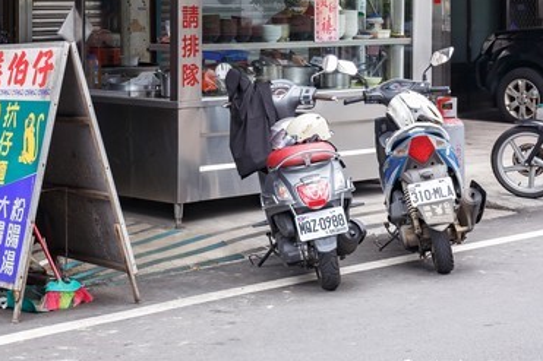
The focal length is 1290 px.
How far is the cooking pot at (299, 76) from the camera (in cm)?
1046.9
